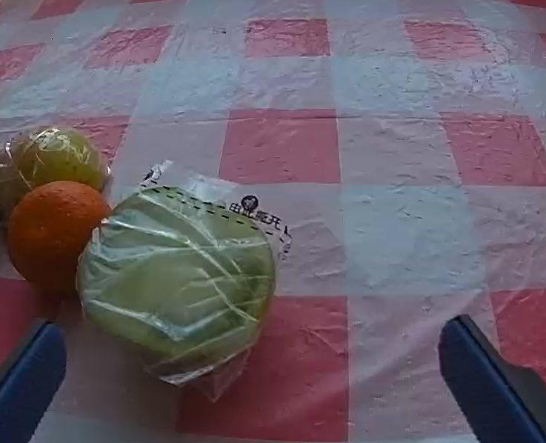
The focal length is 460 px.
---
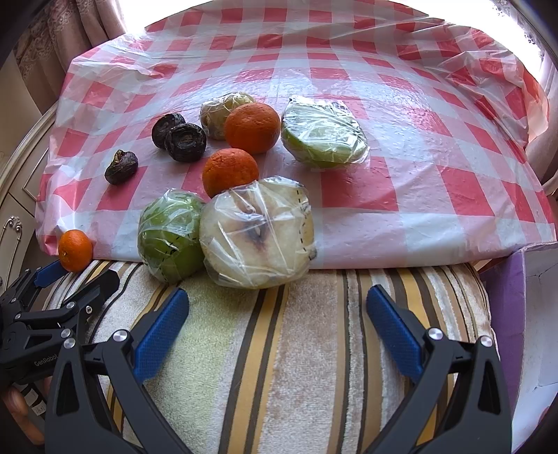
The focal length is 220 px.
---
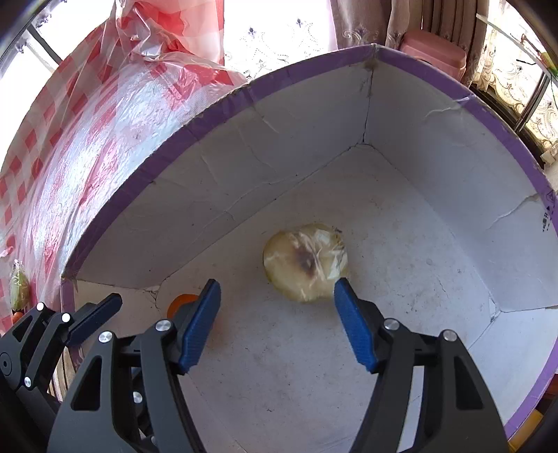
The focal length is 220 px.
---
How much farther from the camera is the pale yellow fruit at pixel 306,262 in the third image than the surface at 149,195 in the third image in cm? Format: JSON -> {"answer_cm": 2.9}
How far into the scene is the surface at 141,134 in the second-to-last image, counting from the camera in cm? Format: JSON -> {"answer_cm": 22.6}
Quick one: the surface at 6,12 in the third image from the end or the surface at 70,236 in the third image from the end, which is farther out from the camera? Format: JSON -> {"answer": "surface at 6,12 in the third image from the end"}
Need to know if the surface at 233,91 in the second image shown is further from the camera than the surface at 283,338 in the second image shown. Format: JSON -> {"answer": true}
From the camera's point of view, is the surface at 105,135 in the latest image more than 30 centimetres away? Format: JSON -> {"answer": false}
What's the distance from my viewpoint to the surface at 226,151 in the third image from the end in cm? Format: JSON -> {"answer_cm": 22.3}
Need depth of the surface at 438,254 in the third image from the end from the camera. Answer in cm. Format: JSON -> {"answer_cm": 17.7}
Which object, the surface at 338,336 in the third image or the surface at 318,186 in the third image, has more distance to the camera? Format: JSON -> {"answer": "surface at 318,186 in the third image"}
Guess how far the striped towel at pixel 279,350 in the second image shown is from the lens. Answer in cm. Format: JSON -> {"answer_cm": 9.5}
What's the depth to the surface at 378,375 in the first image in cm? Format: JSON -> {"answer_cm": 14.8}
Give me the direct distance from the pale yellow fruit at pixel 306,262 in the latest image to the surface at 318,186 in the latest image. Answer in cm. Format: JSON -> {"answer_cm": 8.4}
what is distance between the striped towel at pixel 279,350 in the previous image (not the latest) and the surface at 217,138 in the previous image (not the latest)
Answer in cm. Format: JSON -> {"answer_cm": 18.3}
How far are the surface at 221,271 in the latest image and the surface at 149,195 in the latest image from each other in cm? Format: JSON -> {"answer_cm": 10.1}
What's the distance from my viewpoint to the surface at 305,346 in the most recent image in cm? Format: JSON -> {"answer_cm": 15.7}
